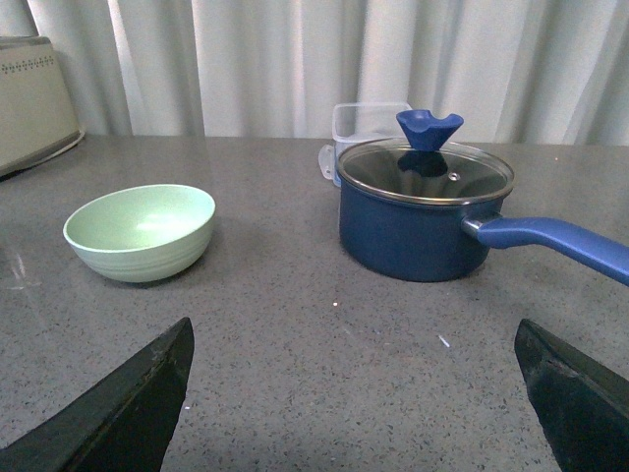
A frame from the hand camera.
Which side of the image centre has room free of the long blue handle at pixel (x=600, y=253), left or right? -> Left.
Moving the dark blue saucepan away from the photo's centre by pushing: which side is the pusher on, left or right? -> Left.
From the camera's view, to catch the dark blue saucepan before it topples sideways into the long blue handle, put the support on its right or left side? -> Right.
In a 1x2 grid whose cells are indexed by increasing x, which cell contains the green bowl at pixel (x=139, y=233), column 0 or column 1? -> Column 0.
